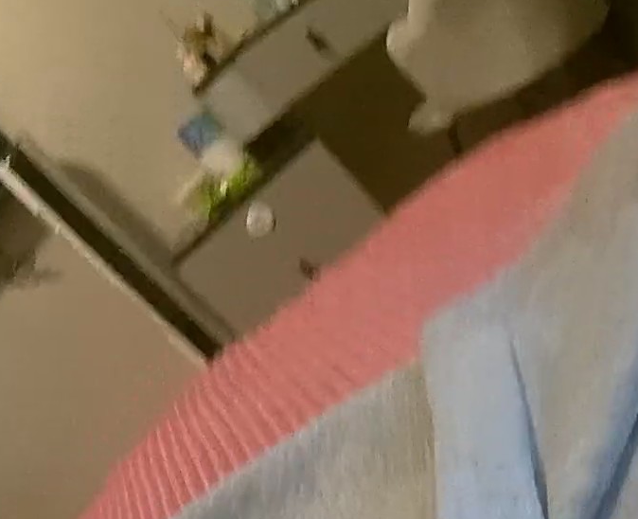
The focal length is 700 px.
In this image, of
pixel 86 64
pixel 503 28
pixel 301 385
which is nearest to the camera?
pixel 301 385

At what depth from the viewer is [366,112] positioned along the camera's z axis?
1.536 m

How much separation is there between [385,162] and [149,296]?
2.101 ft

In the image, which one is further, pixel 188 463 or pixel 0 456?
pixel 0 456

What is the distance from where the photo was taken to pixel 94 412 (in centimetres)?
197.0

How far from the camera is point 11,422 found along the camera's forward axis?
194.2cm

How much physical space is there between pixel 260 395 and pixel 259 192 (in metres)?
1.097

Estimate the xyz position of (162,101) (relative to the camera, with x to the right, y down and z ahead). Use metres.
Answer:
(-0.418, -0.426, 1.810)

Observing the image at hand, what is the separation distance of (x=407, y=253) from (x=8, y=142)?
165.6 cm

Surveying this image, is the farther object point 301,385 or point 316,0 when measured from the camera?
point 316,0

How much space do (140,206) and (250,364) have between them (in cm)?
144.8

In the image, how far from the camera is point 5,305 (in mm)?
1911

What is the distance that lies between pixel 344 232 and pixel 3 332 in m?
1.082

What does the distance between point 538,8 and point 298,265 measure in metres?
0.724

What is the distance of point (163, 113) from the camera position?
5.953 feet

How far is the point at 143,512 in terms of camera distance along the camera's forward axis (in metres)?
0.418

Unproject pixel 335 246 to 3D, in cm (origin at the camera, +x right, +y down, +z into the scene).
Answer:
(3.5, -2.8, 152.4)

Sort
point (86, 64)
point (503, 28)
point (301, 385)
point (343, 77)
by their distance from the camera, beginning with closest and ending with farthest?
point (301, 385)
point (503, 28)
point (343, 77)
point (86, 64)

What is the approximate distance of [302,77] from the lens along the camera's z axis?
1.482 metres

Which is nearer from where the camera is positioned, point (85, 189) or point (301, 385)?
point (301, 385)

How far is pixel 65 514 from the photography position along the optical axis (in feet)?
6.502

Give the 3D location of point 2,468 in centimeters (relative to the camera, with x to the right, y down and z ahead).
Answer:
(-99.5, 57.4, 194.7)

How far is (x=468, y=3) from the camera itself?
4.072 feet
